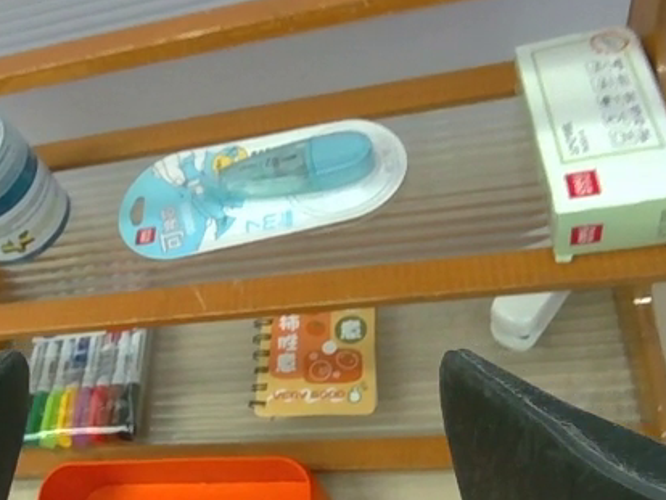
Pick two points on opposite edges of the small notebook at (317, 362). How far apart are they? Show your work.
Actual span ≈ 8.1 cm
Edges: (257, 364), (376, 361)
Span in the image = √((376 − 257)² + (364 − 361)²) = 119 px
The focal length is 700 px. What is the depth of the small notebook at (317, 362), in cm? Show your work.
Depth = focal length × actual span ÷ span in the image = 700 × 8.1 ÷ 119 = 47.6 cm
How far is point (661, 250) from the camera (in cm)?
30.3
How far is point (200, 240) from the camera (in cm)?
39.0
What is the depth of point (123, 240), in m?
0.412
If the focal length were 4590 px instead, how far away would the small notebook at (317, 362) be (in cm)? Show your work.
Depth = focal length × actual span ÷ span in the image = 4590 × 8.1 ÷ 119 = 312.4 cm
